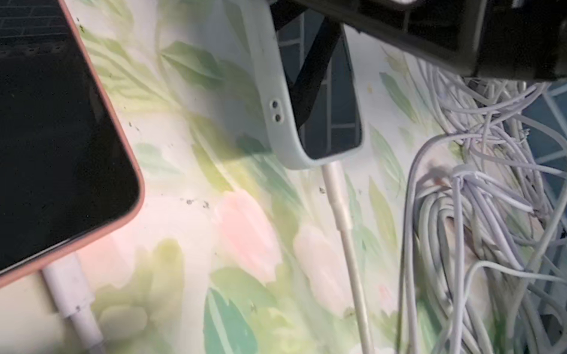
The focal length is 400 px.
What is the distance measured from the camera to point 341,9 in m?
0.140

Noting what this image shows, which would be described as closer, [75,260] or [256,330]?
[75,260]

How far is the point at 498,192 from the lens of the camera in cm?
36.6

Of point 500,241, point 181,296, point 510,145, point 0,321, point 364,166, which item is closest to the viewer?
point 0,321

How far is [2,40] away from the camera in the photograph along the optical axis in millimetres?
105

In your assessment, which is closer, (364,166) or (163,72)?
(163,72)

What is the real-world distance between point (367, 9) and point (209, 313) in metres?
0.110

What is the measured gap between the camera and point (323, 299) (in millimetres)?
201

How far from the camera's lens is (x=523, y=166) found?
0.473 meters

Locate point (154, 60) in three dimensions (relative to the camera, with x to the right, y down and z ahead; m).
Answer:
(-0.056, -0.046, 0.163)

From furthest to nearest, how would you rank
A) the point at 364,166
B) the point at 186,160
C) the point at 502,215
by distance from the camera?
1. the point at 502,215
2. the point at 364,166
3. the point at 186,160

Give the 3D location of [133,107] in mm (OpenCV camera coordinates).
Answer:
(-58, -25, 147)

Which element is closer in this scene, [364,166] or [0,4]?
[0,4]

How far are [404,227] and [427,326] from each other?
2.16 inches

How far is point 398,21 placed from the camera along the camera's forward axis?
0.433ft

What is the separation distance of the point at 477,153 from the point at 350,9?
1.029ft

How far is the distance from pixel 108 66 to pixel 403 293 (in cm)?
20.2

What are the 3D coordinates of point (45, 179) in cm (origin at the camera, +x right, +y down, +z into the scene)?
(-6.9, 0.1, 10.4)

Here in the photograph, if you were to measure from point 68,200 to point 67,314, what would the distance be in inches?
1.19

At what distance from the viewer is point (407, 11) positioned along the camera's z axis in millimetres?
129

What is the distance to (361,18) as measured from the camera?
0.137 m

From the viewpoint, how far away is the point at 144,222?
0.137 m

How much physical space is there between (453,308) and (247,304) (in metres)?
0.137
